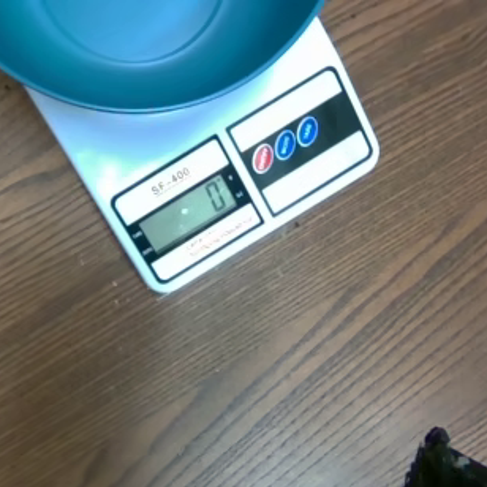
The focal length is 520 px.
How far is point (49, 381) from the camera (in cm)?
30.3
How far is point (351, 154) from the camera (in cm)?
28.6
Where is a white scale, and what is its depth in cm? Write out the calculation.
Pixel: (206, 173)
Opposite edges: (92, 197), (334, 50)
Apparent size = √((334 - 92)² + (197 - 50)²) = 283 px
Physical size ≈ 15.2 cm
Distance = focal length · physical size / apparent size = 520 · 15.2 / 283 = 27.9 cm
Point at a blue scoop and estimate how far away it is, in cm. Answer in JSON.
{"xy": [125, 56], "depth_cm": 25.7}
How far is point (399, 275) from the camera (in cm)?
31.2
